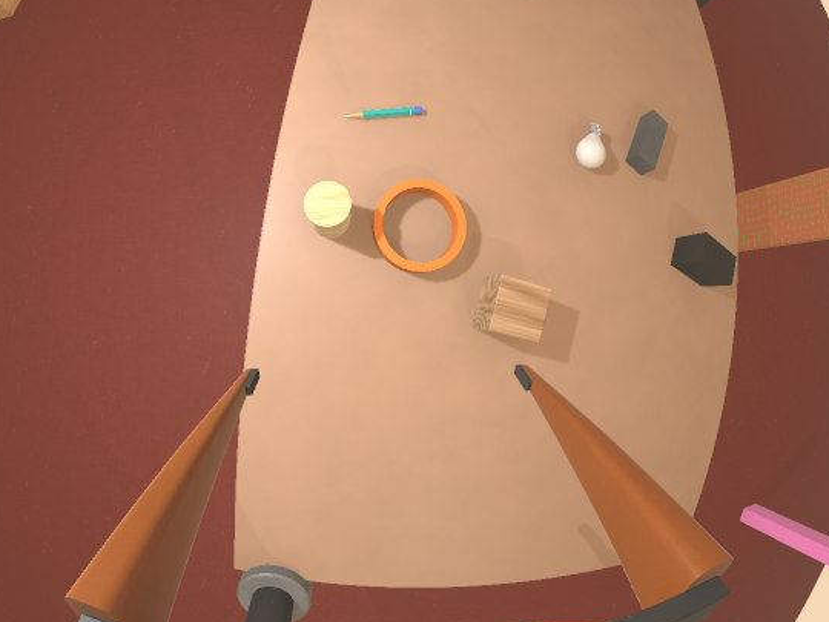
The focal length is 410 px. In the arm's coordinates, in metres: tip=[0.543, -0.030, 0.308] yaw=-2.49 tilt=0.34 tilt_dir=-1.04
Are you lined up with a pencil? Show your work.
Pencil: pixel (387, 112)
Spot straight below the gripper: (362, 328)
Error right in the image ≈ 0.027 m
Error up in the image ≈ 0.230 m
Image right, in the arm's axes = (cos(yaw), sin(yaw)) = (cos(-2.49), sin(-2.49)) = (-0.795, -0.606)
Image up, in the arm's axes = (-sin(yaw), cos(yaw)) = (0.606, -0.795)
Move = error right × image right + error up × image up = 0.027 × (-0.795, -0.606) + 0.230 × (0.606, -0.795) = (0.118, -0.199) m
Target = tip + move = (0.543, -0.030) + (0.118, -0.199) = (0.661, -0.229) m
Length of the move = √(0.118² + (-0.199)²) = 0.231 m
Lined up (within 0.02 m)? 0.231 ≥ 0.02, so no
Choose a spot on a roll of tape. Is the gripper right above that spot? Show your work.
Roll of tape: pixel (441, 198)
Spot straight below the gripper: (362, 328)
Error right in the image ≈ 0.081 m
Error up in the image ≈ 0.132 m
Image right, in the arm's axes = (cos(yaw), sin(yaw)) = (cos(-2.49), sin(-2.49)) = (-0.795, -0.606)
Image up, in the arm's axes = (-sin(yaw), cos(yaw)) = (0.606, -0.795)
Move = error right × image right + error up × image up = 0.081 × (-0.795, -0.606) + 0.132 × (0.606, -0.795) = (0.016, -0.154) m
Target = tip + move = (0.543, -0.030) + (0.016, -0.154) = (0.559, -0.184) m
Length of the move = √(0.016² + (-0.154)²) = 0.155 m
Lined up (within 0.02 m)? 0.155 ≥ 0.02, so no
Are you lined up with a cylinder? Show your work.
Cylinder: pixel (327, 208)
Spot straight below the gripper: (362, 328)
Error right in the image ≈ -0.033 m
Error up in the image ≈ 0.108 m
Image right, in the arm's axes = (cos(yaw), sin(yaw)) = (cos(-2.49), sin(-2.49)) = (-0.795, -0.606)
Image up, in the arm's axes = (-sin(yaw), cos(yaw)) = (0.606, -0.795)
Move = error right × image right + error up × image up = -0.033 × (-0.795, -0.606) + 0.108 × (0.606, -0.795) = (0.092, -0.066) m
Target = tip + move = (0.543, -0.030) + (0.092, -0.066) = (0.635, -0.096) m
Length of the move = √(0.092² + (-0.066)²) = 0.113 m
Lined up (within 0.02 m)? 0.113 ≥ 0.02, so no
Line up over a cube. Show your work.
Cube: pixel (511, 307)
Spot straight below the gripper: (362, 328)
Error right in the image ≈ 0.138 m
Error up in the image ≈ 0.021 m
Image right, in the arm's axes = (cos(yaw), sin(yaw)) = (cos(-2.49), sin(-2.49)) = (-0.795, -0.606)
Image up, in the arm's axes = (-sin(yaw), cos(yaw)) = (0.606, -0.795)
Move = error right × image right + error up × image up = 0.138 × (-0.795, -0.606) + 0.021 × (0.606, -0.795) = (-0.097, -0.100) m
Target = tip + move = (0.543, -0.030) + (-0.097, -0.100) = (0.446, -0.130) m
Length of the move = √((-0.097)² + (-0.100)²) = 0.139 m
Lined up already (within 0.02 m)? 0.139 ≥ 0.02, so no
